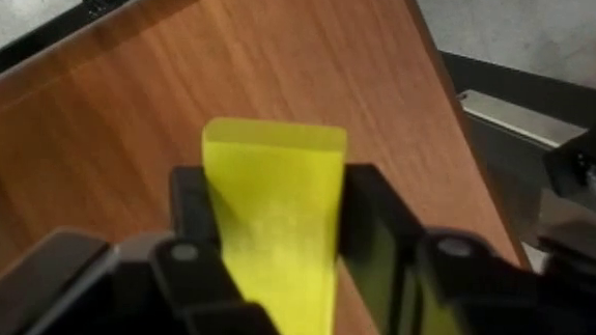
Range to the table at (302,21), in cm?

It's 24.6 cm away.

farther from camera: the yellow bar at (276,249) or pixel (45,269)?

That's the yellow bar at (276,249).

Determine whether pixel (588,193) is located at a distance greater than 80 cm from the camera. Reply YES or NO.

NO

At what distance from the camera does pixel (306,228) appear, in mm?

Roughly 160 mm.

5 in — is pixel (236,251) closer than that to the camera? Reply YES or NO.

NO

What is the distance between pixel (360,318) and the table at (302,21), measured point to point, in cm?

About 10.6 cm apart.

